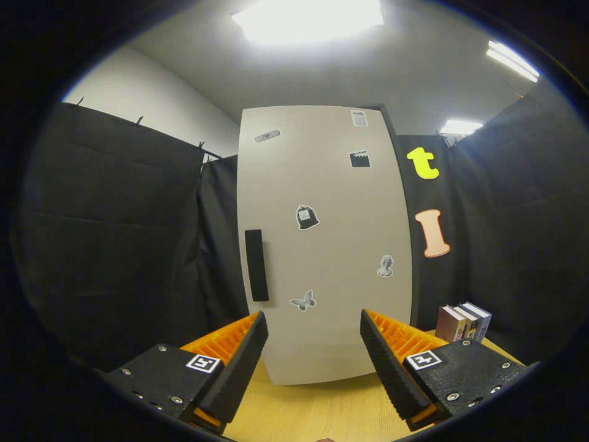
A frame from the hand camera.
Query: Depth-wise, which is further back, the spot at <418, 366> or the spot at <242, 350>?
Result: The spot at <242, 350>, it's more distant.
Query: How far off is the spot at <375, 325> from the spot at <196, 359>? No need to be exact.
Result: Close to 110 millimeters.
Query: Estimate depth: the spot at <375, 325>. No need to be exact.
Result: 107 millimeters or so.
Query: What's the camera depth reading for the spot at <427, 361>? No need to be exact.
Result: 50 millimeters.
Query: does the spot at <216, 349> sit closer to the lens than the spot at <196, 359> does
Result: No
